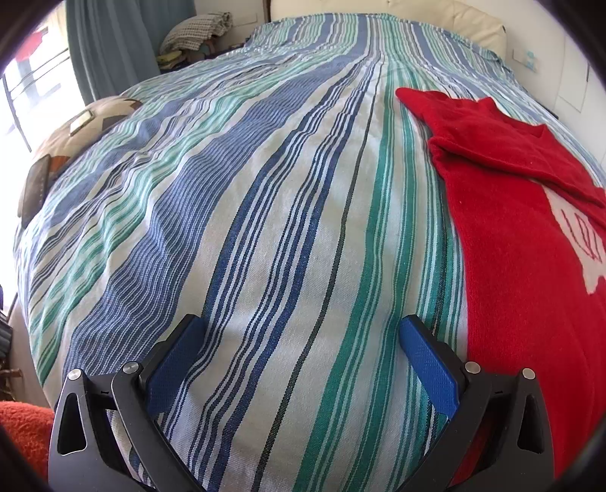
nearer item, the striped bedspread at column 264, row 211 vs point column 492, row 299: Point column 492, row 299
